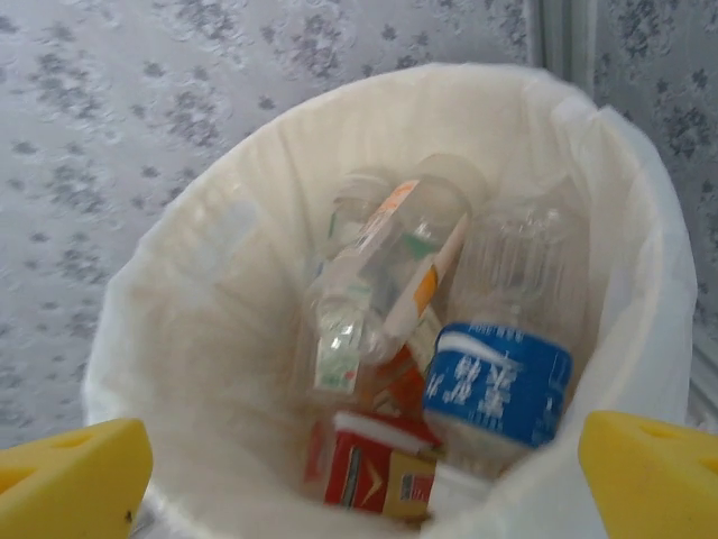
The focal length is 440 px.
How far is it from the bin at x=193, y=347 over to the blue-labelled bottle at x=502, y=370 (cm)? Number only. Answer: 18.5
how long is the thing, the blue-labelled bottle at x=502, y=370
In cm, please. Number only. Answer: 14.8
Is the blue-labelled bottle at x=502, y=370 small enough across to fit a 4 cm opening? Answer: No.
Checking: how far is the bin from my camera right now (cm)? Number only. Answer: 27.4
